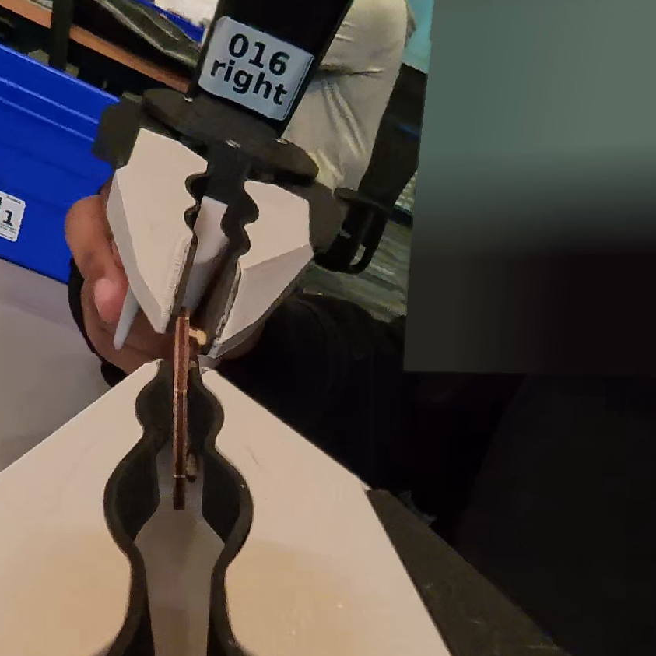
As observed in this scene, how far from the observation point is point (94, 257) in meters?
0.212

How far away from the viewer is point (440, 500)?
39.6 centimetres

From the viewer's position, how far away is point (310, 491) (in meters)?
0.094

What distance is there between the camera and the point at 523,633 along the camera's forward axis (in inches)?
2.96

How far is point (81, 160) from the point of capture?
15.61 inches

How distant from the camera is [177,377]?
0.128m

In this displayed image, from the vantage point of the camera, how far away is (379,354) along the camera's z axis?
408mm

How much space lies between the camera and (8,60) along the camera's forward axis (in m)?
0.540
